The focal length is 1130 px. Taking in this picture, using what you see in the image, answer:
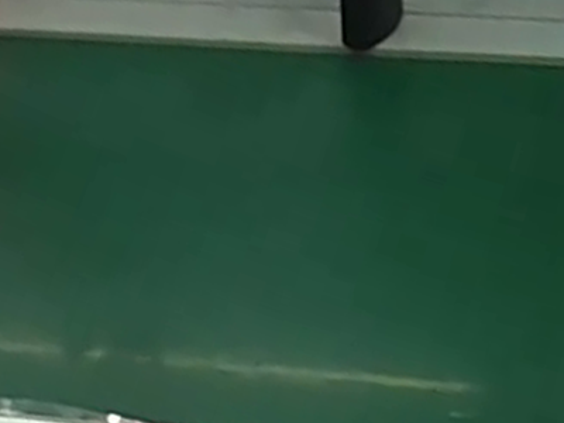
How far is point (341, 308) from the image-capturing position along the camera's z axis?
888mm

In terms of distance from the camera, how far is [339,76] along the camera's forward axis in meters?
0.743

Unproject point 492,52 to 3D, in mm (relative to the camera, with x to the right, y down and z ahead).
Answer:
(134, -101, 708)

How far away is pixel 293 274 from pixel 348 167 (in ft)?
0.326

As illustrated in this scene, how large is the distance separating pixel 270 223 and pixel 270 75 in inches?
4.88

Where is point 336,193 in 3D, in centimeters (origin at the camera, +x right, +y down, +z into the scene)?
(4.0, -1.3, 81.7)

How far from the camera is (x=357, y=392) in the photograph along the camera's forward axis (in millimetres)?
931

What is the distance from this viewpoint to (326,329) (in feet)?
2.941

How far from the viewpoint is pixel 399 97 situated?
0.775m

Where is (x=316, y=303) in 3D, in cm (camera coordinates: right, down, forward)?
(2.7, 7.2, 87.9)

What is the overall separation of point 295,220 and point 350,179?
5.0 centimetres

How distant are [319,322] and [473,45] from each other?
0.278m

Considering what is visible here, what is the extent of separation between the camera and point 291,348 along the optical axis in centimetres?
88.6

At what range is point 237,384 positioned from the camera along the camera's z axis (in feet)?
2.923

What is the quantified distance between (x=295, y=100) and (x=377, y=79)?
0.187ft

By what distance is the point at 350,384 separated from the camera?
3.045 ft

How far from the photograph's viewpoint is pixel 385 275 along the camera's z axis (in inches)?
34.81

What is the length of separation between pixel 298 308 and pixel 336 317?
35 millimetres
